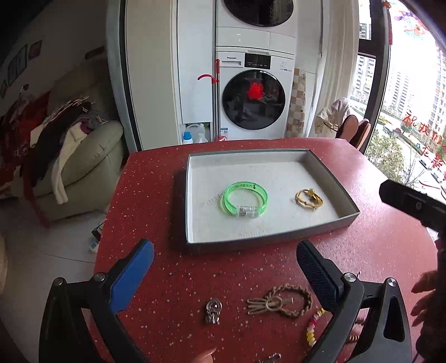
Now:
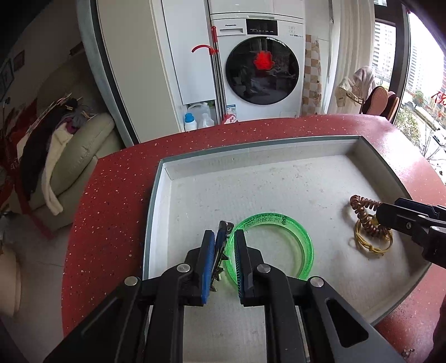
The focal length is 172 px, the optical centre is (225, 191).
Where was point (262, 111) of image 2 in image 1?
[249, 135]
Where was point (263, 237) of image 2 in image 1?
[242, 194]
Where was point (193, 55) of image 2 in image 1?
[198, 82]
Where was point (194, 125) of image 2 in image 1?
[191, 142]
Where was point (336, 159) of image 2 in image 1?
[292, 164]
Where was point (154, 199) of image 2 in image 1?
[187, 173]
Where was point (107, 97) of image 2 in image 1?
[121, 107]
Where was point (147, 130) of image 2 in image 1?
[151, 141]
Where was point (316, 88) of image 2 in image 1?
[299, 117]
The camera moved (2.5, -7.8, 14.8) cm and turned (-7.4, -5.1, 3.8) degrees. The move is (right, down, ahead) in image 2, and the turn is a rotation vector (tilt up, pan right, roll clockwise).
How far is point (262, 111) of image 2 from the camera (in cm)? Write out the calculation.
Match in image 1: (249, 135)
Lens distortion: too large to triangulate
Estimated depth ≈ 111.5 cm
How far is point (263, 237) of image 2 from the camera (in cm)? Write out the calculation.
Match in image 1: (242, 194)
Lens distortion: small
Corrected for the turn = (242, 194) rotated by (7.4, 5.1, -3.8) degrees = (257, 170)
Disparity in y = 170 − 237 = -67 px
Pixels from centre = 170 − 191 = -21 px
Depth = (focal length × move down − pixels from centre × move ahead) ÷ disparity = (172 × (-7.8) − (-21) × 14.8) ÷ (-67) = (-1341.6 − (-310.8)) ÷ (-67) = -1030.8 ÷ (-67) = 15.4 cm
